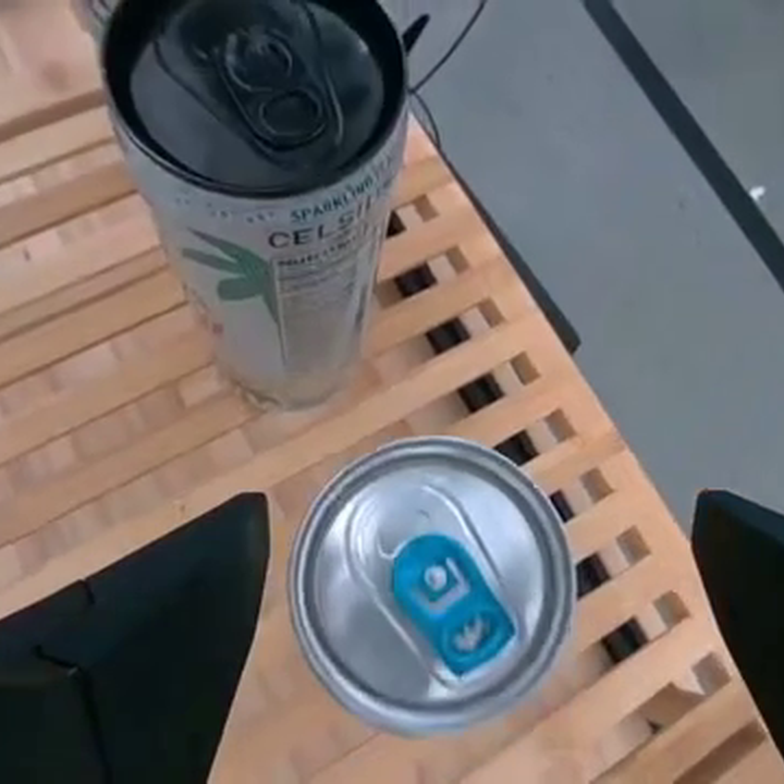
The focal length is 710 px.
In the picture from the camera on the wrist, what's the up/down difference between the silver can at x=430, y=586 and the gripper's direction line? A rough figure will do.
2 cm down

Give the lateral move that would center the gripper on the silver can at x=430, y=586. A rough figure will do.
1 cm left

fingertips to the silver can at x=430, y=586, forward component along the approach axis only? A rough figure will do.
Around 1 cm

